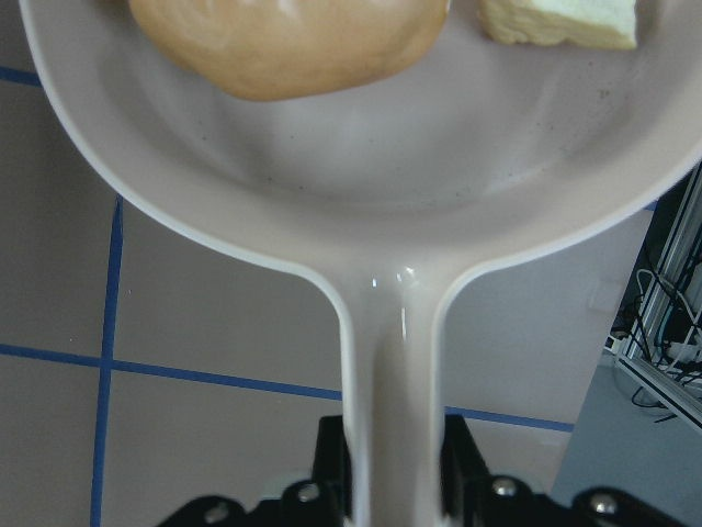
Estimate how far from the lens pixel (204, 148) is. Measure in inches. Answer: Roughly 8.1 in.
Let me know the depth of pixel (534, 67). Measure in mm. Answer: Roughly 208 mm.
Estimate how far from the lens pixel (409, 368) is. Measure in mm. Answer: 153 mm or so.
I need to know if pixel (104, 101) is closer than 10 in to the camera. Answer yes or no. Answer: yes
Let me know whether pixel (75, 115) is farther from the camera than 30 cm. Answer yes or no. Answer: no
